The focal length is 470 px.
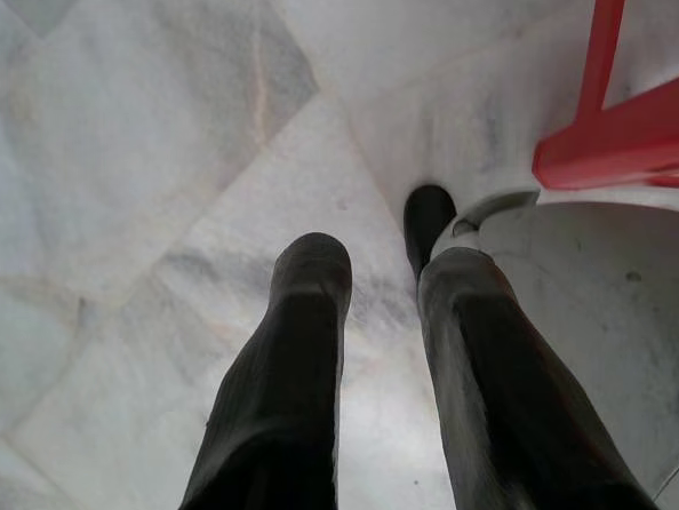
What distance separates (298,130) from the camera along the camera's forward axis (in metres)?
0.620

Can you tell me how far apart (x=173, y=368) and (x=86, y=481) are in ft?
0.818

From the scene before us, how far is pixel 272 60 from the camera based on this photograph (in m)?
0.610

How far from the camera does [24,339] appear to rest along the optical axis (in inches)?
28.40

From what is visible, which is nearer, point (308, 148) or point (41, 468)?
point (308, 148)

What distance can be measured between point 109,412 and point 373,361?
413mm

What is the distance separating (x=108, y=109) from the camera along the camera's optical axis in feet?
2.127

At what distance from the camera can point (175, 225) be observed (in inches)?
26.05

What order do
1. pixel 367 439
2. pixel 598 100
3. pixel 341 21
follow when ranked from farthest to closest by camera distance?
pixel 367 439, pixel 341 21, pixel 598 100

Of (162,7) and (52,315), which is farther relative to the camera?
(52,315)

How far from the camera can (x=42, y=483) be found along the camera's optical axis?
761mm

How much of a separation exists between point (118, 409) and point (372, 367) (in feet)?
1.291

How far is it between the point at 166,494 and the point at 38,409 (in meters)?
0.237

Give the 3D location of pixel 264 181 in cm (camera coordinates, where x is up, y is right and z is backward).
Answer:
(10.0, -10.1, -63.6)

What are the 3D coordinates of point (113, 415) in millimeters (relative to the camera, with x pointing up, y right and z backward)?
(-244, -343, -724)

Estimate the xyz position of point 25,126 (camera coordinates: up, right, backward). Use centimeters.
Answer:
(18.2, -44.2, -66.7)

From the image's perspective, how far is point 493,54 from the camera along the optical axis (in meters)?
0.577

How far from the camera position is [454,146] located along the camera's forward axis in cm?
60.1

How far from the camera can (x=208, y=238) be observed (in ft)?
2.160

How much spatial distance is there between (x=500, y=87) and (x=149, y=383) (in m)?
0.643

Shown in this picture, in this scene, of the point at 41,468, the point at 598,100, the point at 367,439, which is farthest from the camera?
the point at 41,468

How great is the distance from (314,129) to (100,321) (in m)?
0.423

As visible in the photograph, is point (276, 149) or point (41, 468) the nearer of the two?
point (276, 149)
